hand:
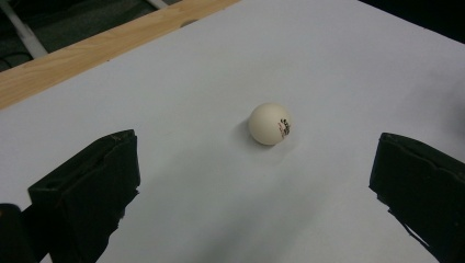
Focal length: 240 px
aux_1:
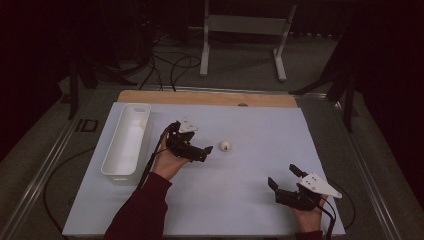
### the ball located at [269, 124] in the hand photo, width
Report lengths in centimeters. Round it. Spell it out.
four centimetres

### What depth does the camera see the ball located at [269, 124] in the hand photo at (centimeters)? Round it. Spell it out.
twenty-one centimetres

